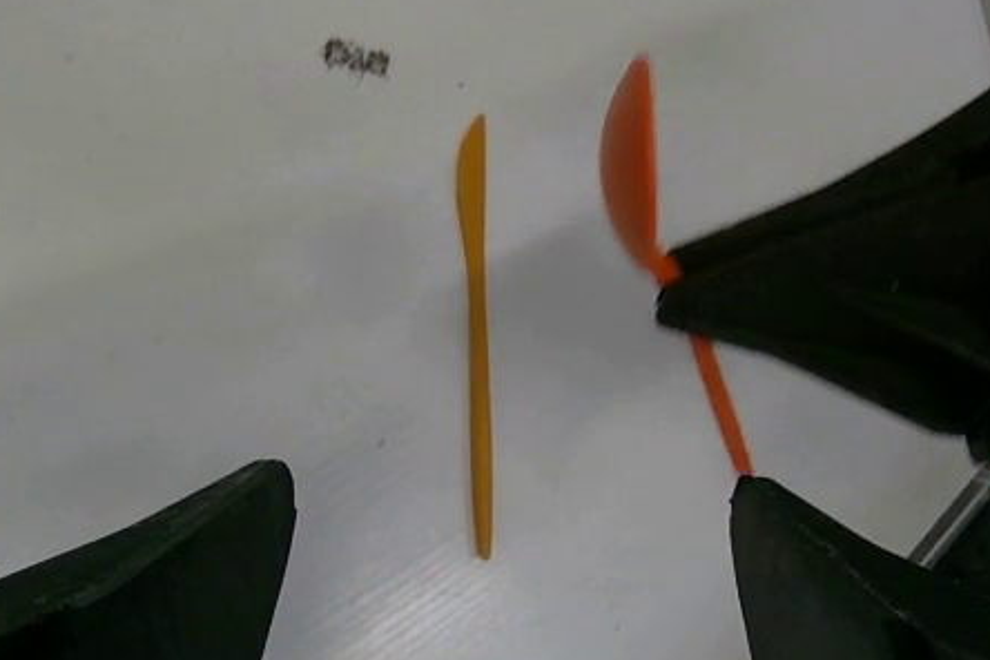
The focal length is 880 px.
Picture this frame reflected across its horizontal center line. On which side of the orange spoon located at (627, 134), left or right, does the yellow spoon located at (476, 146) land?
Answer:
left
Which side of the orange spoon located at (627, 134) is the inner side, facing the yellow spoon located at (476, 146), in the image, right or left?
Answer:
left
